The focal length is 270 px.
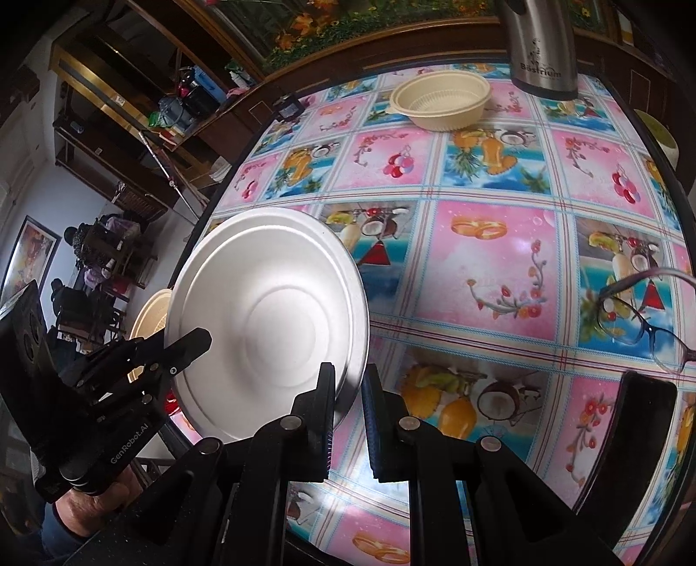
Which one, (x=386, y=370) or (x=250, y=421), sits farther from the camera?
(x=386, y=370)

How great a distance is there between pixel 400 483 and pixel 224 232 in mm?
228

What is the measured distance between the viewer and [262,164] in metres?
0.474

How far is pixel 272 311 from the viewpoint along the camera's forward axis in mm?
186

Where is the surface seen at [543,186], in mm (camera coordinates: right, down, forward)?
(207, -117, 200)

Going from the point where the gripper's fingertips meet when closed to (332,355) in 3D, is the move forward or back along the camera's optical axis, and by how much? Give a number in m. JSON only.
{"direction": "forward", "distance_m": 0.030}

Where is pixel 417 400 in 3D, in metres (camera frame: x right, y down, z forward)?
(0.058, 0.079, 0.196)

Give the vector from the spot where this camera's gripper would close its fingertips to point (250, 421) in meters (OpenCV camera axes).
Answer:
(-0.064, 0.044, 0.029)

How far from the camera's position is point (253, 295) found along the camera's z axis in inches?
7.42

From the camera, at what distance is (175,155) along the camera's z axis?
1675 mm

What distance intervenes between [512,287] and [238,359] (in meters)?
0.225

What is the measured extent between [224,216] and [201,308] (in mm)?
349

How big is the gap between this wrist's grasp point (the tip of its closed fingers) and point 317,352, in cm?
4.4

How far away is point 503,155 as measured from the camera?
23.5 cm

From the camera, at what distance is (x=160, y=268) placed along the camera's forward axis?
2.447 m

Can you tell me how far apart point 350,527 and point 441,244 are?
27.1 centimetres

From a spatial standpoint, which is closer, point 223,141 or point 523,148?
point 523,148

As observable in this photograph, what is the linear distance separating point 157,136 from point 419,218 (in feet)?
7.676

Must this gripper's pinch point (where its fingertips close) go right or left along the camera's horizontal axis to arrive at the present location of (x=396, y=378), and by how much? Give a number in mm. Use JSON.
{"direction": "right", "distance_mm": 42}

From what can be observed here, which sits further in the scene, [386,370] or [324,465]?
[386,370]

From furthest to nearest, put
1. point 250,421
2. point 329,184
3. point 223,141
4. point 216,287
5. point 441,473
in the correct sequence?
point 223,141 → point 329,184 → point 216,287 → point 250,421 → point 441,473

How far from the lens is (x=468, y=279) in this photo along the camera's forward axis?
0.212 m

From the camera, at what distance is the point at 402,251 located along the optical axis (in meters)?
0.252

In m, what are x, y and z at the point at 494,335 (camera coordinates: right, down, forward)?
(0.118, 0.027, 0.186)

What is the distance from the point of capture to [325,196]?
13.18 inches

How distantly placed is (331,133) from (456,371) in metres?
0.422

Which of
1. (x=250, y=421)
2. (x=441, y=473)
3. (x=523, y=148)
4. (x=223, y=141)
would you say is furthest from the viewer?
(x=223, y=141)
